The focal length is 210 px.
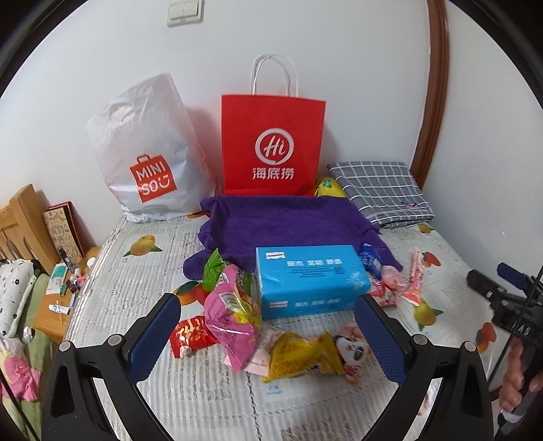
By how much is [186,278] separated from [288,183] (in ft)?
1.040

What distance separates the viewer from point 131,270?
12.54 inches

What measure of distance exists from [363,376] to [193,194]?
18.04 inches

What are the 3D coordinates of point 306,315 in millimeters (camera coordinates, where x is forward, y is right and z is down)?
(278, 56, 113)

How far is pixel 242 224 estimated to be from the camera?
1.470ft

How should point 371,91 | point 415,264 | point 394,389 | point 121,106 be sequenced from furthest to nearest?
1. point 371,91
2. point 415,264
3. point 121,106
4. point 394,389

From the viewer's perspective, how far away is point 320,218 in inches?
18.92

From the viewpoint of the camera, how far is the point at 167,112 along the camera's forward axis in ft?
0.993

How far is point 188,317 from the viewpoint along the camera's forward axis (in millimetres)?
261

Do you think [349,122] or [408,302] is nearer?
[408,302]

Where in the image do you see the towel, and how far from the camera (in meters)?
(288, 223), 0.460 meters

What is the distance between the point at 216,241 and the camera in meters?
0.368

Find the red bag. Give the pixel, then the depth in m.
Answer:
[273, 142], 0.420 m

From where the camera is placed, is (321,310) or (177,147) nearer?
(321,310)

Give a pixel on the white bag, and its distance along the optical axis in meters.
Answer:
[146, 152], 0.338 meters

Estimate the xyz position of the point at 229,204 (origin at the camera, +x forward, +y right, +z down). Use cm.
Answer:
(47.6, -8.8, -7.3)

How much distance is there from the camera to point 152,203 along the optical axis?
404mm

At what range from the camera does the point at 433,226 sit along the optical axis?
60.9 centimetres

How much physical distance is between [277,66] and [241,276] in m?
0.489

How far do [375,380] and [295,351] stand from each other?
0.411 feet
